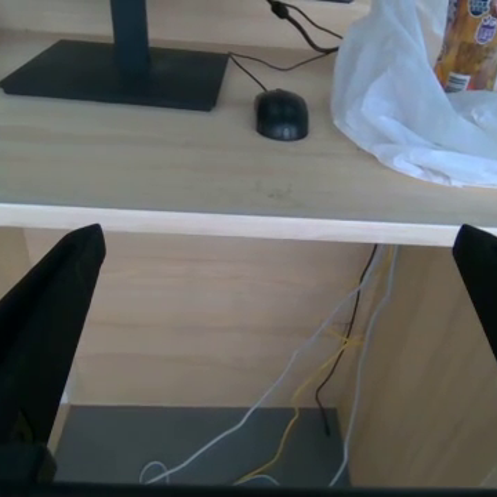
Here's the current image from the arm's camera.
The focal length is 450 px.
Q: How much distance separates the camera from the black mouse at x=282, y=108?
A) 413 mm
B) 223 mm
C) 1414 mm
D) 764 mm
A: A) 413 mm
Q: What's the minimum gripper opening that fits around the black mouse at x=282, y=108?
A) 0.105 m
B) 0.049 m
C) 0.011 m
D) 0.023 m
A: B) 0.049 m
